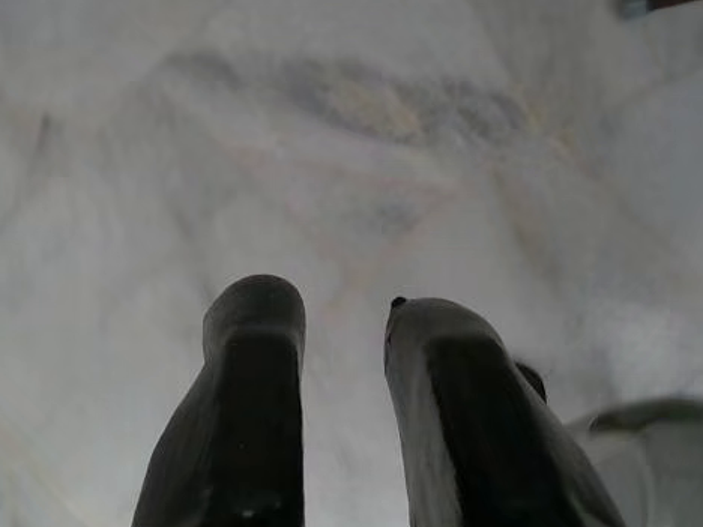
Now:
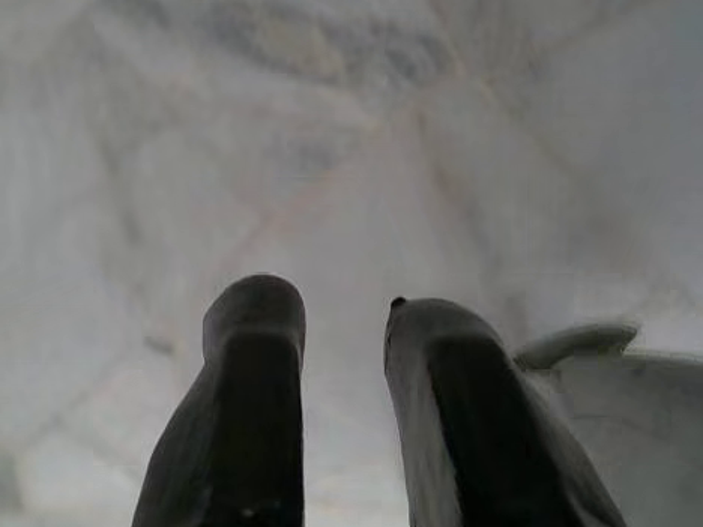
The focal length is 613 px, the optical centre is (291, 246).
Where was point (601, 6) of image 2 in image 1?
[671, 61]
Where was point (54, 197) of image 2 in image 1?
[128, 266]
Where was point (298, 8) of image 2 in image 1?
[369, 69]
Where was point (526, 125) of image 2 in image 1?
[604, 181]
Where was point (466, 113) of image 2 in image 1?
[544, 170]
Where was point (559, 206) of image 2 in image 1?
[641, 261]
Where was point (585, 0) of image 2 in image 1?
[654, 56]
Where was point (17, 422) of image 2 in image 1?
[99, 499]
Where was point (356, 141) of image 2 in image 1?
[436, 202]
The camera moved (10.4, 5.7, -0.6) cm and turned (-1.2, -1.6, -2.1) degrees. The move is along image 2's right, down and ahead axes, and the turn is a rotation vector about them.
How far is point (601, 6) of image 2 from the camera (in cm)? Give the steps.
Match in image 1: (671, 61)
Lens distortion: small
Without the rotation = (671, 61) rotated by (1.2, 1.6, 2.1) degrees = (705, 58)
Shift in x = 705 - 601 = 104 px
Pixels from centre = 705 - 291 = 414 px
Depth = (focal length * move right - pixels from centre * move ahead) / shift = (613 * 10.4 - 414 * (-0.6)) / 104 = (6375.2 - (-248.4)) / 104 = 6623.6 / 104 = 63.7 cm
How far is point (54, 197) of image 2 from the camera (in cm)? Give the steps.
Match in image 1: (128, 266)
Lens distortion: small
Without the rotation = (128, 266) rotated by (1.2, 1.6, 2.1) degrees = (146, 247)
Shift in x = 146 - 54 = 92 px
Pixels from centre = 146 - 291 = -145 px
Depth = (focal length * move right - pixels from centre * move ahead) / shift = (613 * 10.4 - (-145) * (-0.6)) / 92 = (6375.2 - 87) / 92 = 6288.2 / 92 = 68.3 cm
